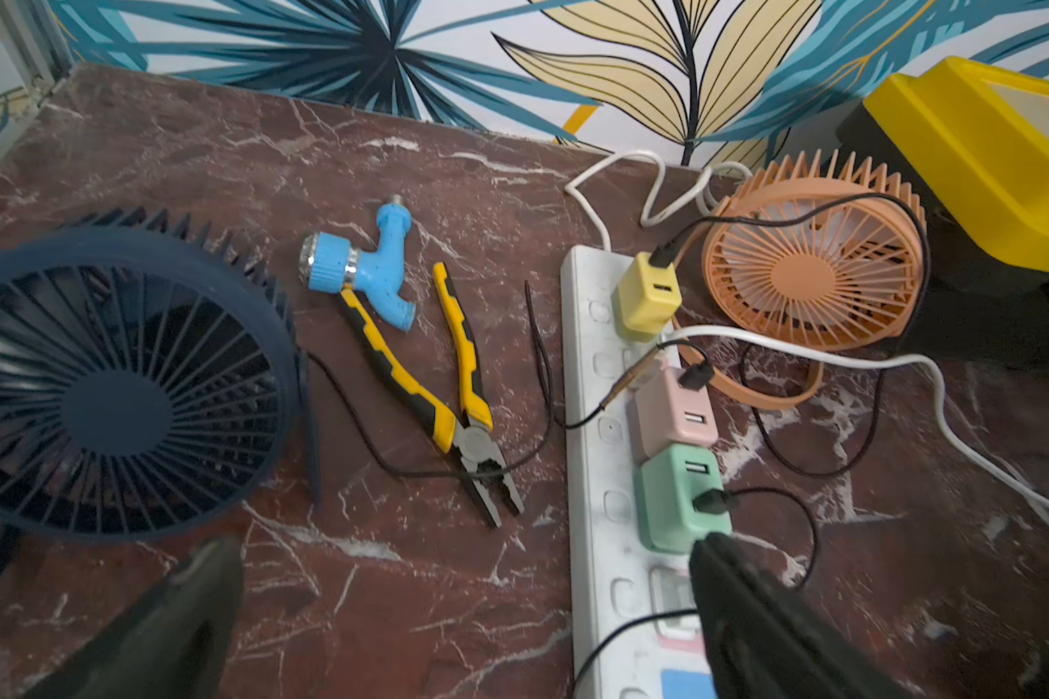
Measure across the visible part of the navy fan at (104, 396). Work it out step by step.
Real size: about 13.0 cm
Edges: (59, 229), (142, 538)
Apparent size = sqrt((142 - 59)^2 + (538 - 229)^2) = 320 px
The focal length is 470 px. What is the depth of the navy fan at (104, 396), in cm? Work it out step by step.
Depth = focal length * real size / apparent size = 470 * 13.0 / 320 = 19.1 cm
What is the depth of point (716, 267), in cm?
37.8
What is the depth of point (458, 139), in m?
0.473
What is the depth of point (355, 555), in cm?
25.2
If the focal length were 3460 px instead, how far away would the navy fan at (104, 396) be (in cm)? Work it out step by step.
Depth = focal length * real size / apparent size = 3460 * 13.0 / 320 = 140.6 cm
